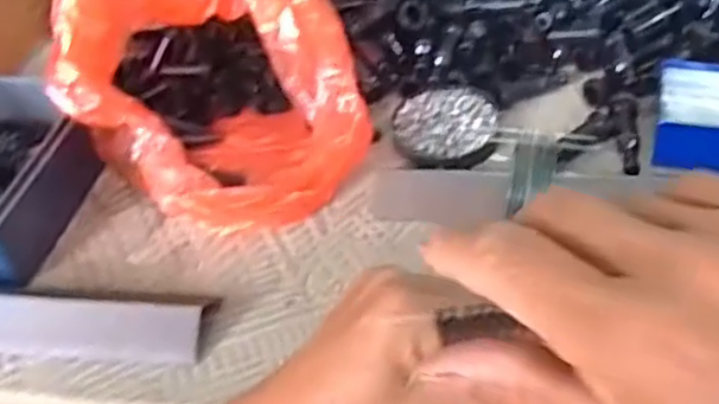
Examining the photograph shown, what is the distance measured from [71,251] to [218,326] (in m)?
0.13

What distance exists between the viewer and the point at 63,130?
0.58 metres

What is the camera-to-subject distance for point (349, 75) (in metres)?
0.59

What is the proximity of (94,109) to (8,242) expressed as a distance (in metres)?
0.10

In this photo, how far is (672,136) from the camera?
53.8 cm

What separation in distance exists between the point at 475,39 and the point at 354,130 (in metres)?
0.15

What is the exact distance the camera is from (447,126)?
615 mm

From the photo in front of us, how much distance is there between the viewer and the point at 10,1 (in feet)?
2.19

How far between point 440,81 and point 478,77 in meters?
0.03

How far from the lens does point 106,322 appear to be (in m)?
0.51

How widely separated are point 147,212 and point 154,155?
51 millimetres

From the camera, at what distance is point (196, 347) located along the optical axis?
1.669 feet

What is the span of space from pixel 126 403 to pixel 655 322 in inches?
16.04

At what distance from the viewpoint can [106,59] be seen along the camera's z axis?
0.58 m

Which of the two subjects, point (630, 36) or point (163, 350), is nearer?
point (163, 350)

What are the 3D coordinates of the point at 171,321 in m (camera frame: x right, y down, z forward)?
(-0.109, 0.071, 0.501)

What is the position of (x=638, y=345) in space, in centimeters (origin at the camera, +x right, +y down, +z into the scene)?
(5.7, 2.9, 15.3)

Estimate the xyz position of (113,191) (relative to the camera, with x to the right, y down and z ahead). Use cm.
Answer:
(-17.8, -1.0, 62.3)

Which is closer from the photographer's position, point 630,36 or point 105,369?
point 105,369

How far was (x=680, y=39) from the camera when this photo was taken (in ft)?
2.10
